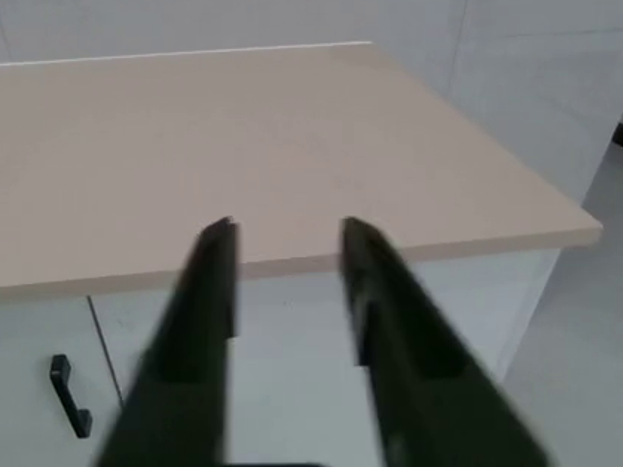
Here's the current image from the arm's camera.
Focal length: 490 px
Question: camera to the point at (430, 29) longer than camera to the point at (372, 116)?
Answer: yes

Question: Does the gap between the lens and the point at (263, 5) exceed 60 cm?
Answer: yes

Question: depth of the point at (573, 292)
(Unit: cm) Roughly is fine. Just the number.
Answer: 140

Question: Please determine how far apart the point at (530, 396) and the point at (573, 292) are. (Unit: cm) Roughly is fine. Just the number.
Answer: 39

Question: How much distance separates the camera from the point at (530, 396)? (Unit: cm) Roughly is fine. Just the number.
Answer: 115

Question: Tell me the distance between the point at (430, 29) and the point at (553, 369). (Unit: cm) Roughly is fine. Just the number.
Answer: 83

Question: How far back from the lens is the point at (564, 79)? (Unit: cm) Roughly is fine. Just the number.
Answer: 111

